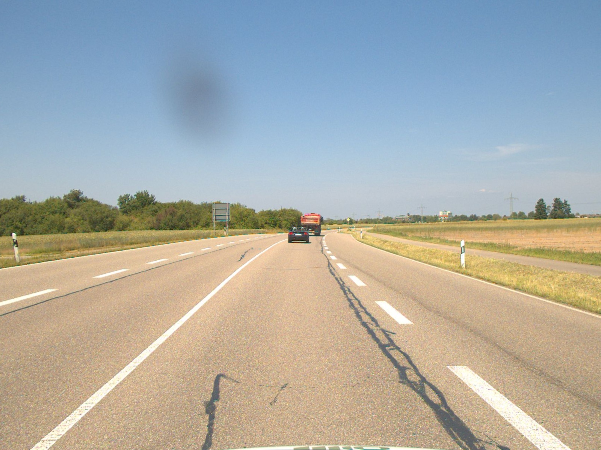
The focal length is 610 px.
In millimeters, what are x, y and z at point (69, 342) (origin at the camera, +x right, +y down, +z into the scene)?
(-2975, 1453, 7867)

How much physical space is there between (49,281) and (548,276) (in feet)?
49.0

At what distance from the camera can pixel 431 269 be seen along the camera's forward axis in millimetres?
21572

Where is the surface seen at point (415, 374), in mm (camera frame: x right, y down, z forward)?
(1200, 1486, 6309)

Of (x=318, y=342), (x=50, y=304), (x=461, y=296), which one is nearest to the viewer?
(x=318, y=342)

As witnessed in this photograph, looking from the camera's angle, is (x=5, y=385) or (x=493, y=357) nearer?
(x=5, y=385)

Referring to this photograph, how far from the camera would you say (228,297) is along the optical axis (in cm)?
1274

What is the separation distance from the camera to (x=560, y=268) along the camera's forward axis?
873 inches

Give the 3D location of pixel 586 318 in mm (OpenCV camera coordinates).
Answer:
(4949, 1542, 10428)

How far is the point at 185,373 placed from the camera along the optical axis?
6162 millimetres

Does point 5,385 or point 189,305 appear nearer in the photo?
point 5,385

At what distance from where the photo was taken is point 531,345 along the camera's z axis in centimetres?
788

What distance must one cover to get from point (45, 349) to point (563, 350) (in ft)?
21.1

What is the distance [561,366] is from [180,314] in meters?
6.16

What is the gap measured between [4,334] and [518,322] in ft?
25.4

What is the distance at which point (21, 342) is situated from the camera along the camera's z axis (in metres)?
7.86

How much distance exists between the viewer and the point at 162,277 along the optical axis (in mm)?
17218

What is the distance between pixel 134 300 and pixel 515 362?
7.82 meters

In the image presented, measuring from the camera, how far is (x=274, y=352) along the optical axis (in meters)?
7.28

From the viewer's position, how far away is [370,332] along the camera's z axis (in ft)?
29.5

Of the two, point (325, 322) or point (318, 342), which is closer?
point (318, 342)

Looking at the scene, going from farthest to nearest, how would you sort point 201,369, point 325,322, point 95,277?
point 95,277, point 325,322, point 201,369

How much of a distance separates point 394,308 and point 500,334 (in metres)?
2.89
